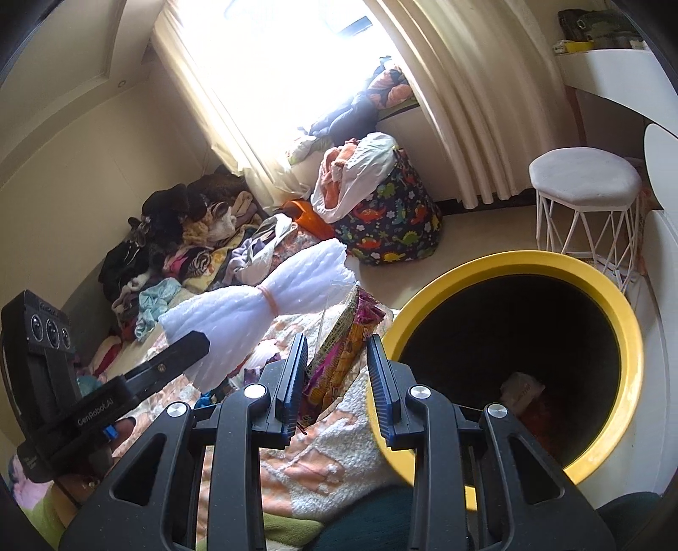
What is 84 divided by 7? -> It is 12
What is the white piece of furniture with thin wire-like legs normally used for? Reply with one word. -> Sitting
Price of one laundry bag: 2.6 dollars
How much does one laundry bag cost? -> 2.6 dollars
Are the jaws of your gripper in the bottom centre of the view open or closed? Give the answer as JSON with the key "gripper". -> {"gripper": "open"}
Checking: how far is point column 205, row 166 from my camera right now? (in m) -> 2.17
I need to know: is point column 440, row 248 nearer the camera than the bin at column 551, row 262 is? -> no
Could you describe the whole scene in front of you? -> A messy, sunlit room has clothes heaped along the left side and a patterned bag stuffed with fabric near the curtained window. A round container with a yellow rim stands on the right, near a white stool. In the foreground are black gripper jaws, and another black gripping device on the left is holding a white bundle tied in the middle.
